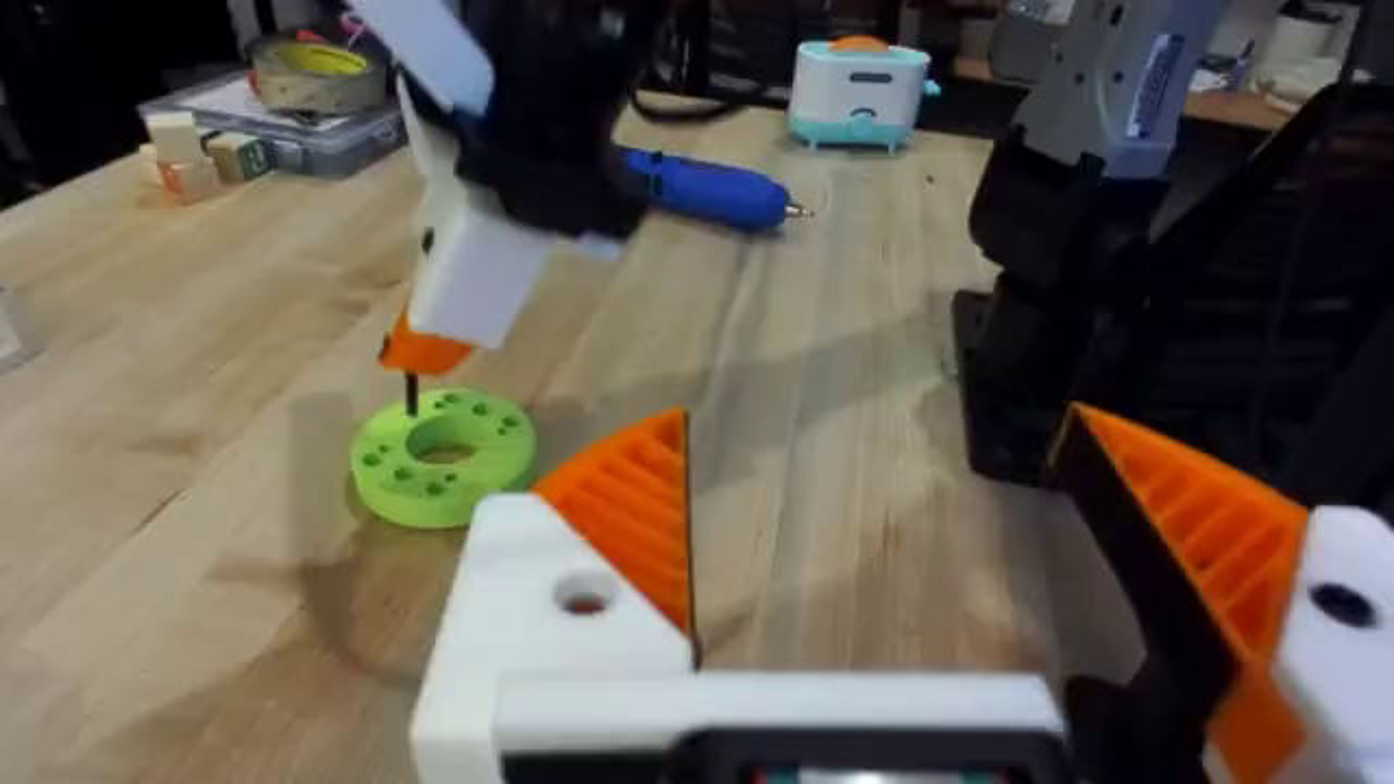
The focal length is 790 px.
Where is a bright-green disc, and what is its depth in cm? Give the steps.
Position in the image: (447, 456)
Endpoints: (351, 459), (532, 459)
Apparent span = 532 − 351 = 181 px
Real span ≈ 8.4 cm
Distance from the camera = focal length × real span / apparent span = 790 × 8.4 / 181 = 36.7 cm
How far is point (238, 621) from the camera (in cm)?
32.2
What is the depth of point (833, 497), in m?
0.408
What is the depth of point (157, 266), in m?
0.538
